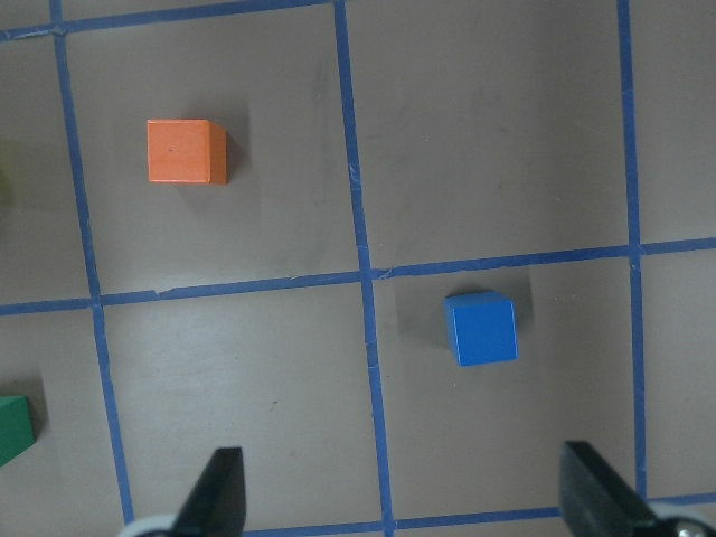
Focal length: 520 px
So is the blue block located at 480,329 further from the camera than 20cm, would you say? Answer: yes
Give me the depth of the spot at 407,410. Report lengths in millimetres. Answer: 476mm
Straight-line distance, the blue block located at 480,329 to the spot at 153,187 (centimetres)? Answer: 30.5cm
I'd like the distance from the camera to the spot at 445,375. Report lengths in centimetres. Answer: 47.2cm
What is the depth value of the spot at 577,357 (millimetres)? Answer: 467mm
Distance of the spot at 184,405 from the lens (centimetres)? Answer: 47.9cm
